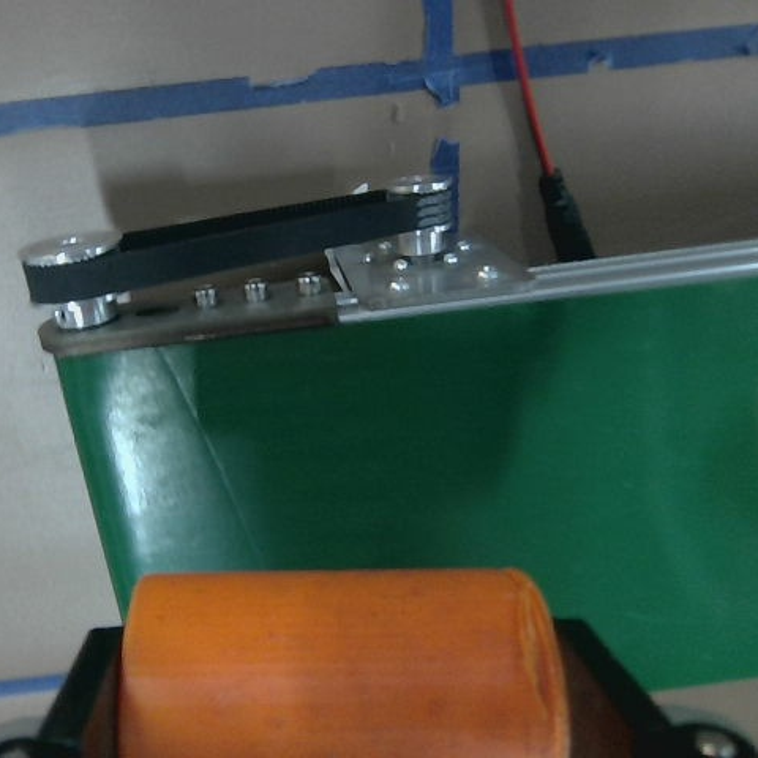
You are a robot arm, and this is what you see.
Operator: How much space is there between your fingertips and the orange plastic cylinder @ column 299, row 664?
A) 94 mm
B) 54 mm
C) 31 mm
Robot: C
